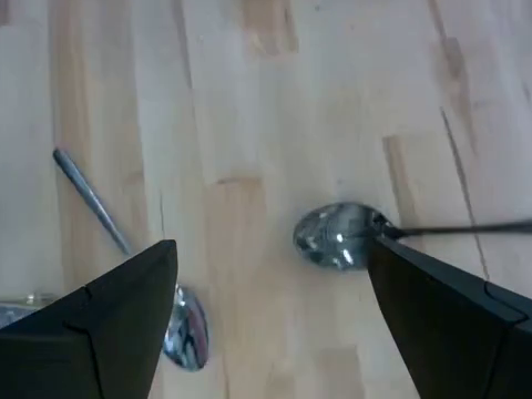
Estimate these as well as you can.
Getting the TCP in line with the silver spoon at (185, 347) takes 5.0 cm to the left and 11.7 cm down.
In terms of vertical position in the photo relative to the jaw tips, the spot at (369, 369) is further down.
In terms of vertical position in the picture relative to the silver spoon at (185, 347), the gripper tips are further up.
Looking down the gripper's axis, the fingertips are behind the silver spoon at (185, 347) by 8.7 cm.
